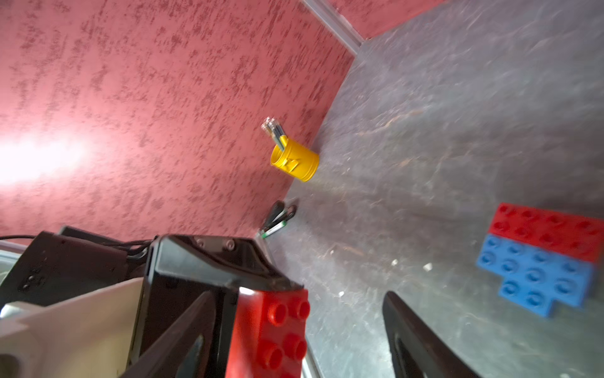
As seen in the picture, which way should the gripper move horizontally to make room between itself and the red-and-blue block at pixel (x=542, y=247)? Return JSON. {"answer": "left"}
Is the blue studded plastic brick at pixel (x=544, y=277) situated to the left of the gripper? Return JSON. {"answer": false}
